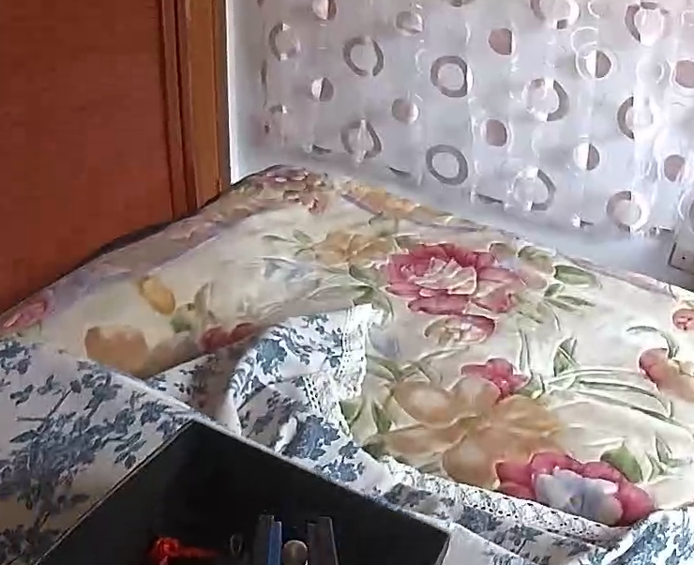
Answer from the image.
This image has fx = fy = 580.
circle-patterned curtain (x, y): 578,6
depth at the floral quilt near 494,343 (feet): 3
